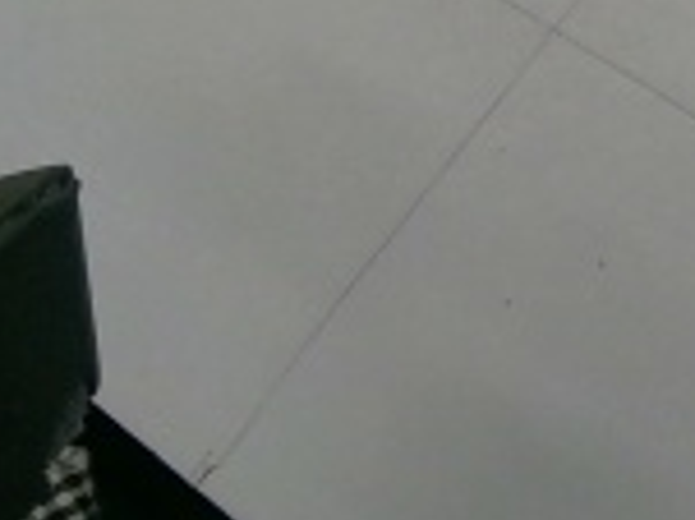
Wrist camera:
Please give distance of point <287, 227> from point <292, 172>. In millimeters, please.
approx. 11 mm

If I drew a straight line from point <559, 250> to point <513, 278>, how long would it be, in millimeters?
approx. 10 mm

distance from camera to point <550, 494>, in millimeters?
approx. 174 mm

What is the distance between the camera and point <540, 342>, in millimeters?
approx. 181 mm

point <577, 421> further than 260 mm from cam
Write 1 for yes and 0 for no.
0

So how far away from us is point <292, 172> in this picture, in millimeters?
approx. 199 mm

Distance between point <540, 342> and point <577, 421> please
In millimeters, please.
approx. 15 mm

